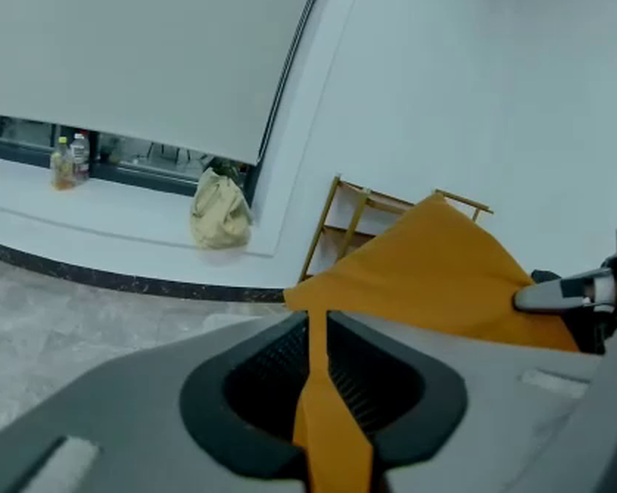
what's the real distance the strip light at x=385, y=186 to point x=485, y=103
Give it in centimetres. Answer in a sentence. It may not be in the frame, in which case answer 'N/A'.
N/A
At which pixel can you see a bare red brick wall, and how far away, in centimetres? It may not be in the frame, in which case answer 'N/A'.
N/A
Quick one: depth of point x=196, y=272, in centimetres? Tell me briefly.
Roughly 90.5 centimeters.
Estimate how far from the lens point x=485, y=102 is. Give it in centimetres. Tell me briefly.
Close to 89.9 centimeters.
